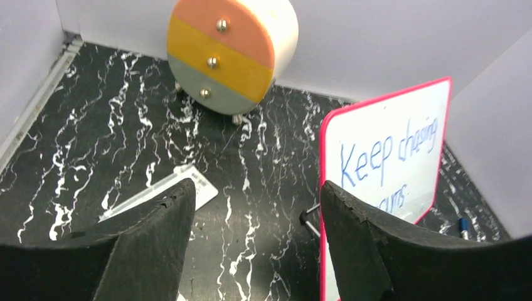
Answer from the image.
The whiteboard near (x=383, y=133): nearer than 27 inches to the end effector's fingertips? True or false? True
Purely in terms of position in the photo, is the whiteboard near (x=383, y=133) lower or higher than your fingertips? Higher
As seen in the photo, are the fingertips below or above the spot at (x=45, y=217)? Above
